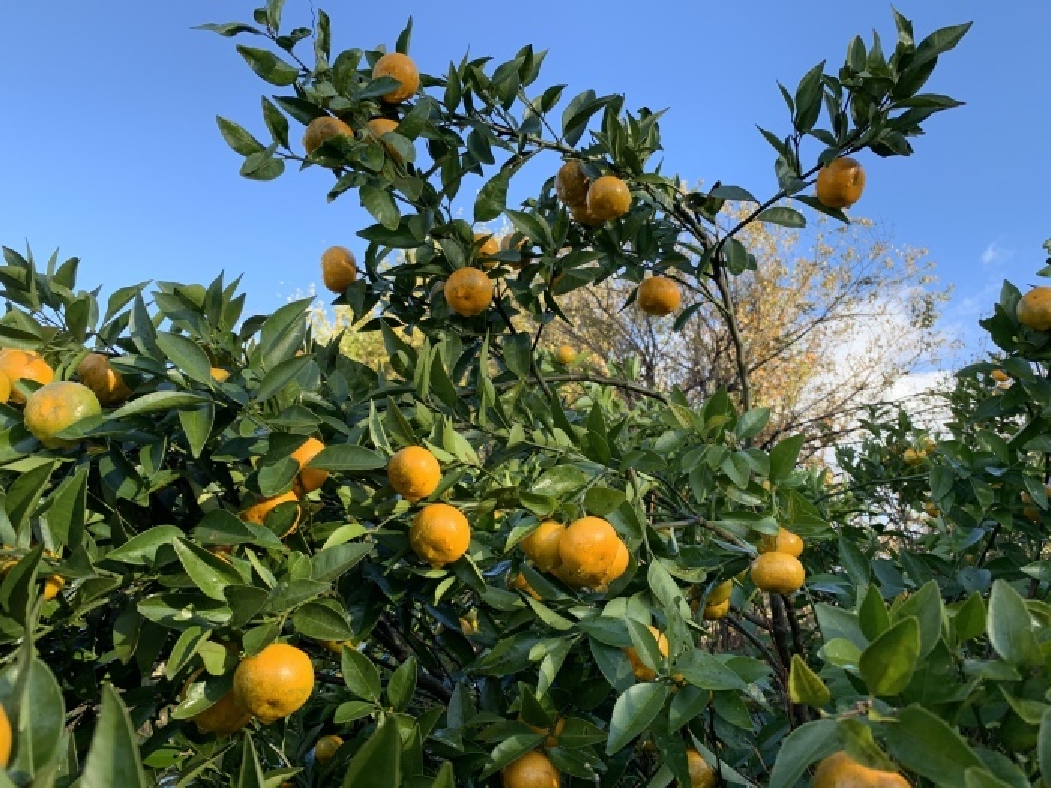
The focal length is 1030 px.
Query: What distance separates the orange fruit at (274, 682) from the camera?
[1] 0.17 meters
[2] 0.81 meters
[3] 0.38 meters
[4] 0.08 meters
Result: [2]
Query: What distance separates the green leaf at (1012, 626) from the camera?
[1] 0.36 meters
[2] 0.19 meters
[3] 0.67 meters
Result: [3]
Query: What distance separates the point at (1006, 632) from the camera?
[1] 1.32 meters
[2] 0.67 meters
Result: [2]
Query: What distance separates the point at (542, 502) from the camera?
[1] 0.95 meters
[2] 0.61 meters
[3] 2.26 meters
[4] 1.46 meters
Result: [1]
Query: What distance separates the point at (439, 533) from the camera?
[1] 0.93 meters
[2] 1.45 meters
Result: [1]
